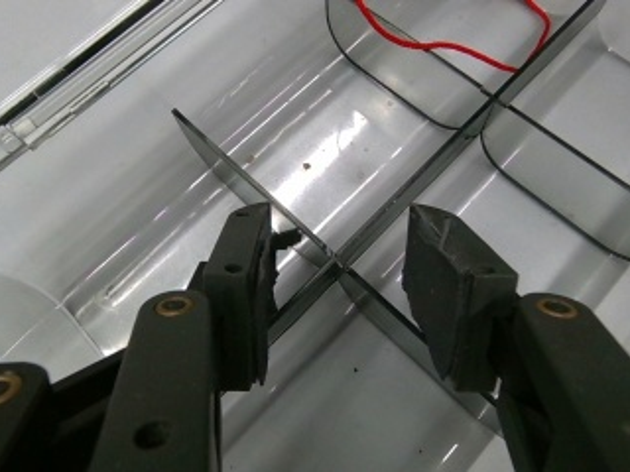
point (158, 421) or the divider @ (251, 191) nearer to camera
Point (158, 421) is the nearer one.
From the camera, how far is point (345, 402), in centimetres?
That's 11.0cm.
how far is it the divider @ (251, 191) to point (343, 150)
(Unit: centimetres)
That's roughly 3.7cm.
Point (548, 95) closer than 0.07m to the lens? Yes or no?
No.
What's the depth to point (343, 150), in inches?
It's 5.3in away.
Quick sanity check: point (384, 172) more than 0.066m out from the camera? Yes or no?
Yes.
